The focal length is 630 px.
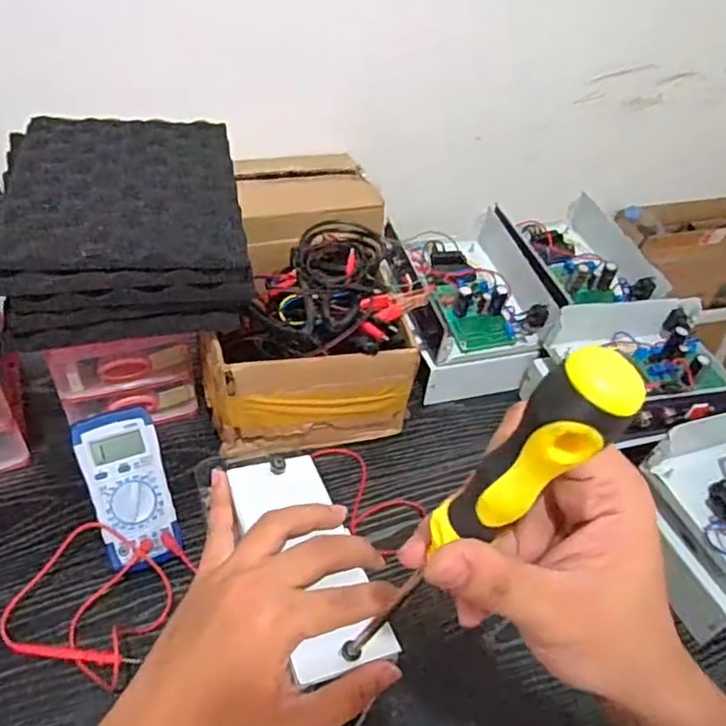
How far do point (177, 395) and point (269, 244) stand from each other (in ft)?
1.357

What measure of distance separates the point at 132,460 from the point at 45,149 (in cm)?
31.6

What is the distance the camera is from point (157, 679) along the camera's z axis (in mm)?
316

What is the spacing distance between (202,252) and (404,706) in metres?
0.415

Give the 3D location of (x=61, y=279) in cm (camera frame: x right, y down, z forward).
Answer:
(-24.1, -6.6, 50.8)

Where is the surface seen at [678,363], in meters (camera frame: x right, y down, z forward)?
(0.351, 0.001, 0.705)

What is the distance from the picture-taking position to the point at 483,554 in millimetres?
229

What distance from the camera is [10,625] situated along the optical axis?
1.692ft

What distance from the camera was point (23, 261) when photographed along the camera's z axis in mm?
485

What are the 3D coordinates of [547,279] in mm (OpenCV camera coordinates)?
(219, -99, 756)

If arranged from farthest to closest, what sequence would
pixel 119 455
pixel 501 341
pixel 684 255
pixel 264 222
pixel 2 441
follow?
pixel 684 255 > pixel 264 222 > pixel 501 341 > pixel 2 441 > pixel 119 455

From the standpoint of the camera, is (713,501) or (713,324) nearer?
(713,501)

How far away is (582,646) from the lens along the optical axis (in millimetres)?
239

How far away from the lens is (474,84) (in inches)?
49.90

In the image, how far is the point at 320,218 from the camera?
108.8 cm

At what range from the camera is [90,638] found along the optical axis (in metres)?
0.523

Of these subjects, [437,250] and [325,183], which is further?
[325,183]

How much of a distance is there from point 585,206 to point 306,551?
720mm

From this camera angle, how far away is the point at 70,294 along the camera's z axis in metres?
0.519

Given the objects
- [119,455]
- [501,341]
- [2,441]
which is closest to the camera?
[119,455]

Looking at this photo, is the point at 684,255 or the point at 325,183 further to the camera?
the point at 684,255

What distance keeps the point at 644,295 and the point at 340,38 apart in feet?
2.864

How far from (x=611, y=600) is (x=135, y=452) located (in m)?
0.438
